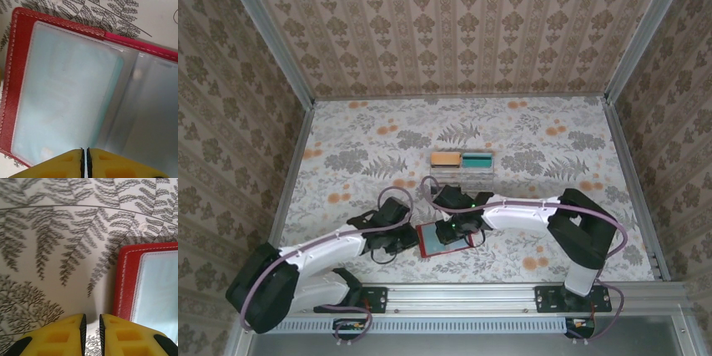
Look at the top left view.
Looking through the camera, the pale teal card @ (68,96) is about 10.7 cm away.
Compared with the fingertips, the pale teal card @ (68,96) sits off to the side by 1.0 cm to the left.
